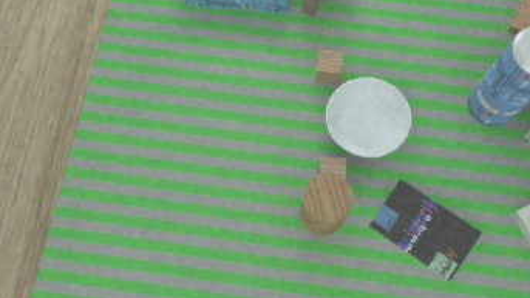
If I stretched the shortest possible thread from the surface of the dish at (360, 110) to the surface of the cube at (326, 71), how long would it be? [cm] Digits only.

1.2

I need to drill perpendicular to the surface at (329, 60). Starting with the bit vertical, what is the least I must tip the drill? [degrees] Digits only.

0

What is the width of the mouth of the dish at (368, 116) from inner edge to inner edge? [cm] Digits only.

9.1

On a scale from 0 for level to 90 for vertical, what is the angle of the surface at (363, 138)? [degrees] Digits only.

0

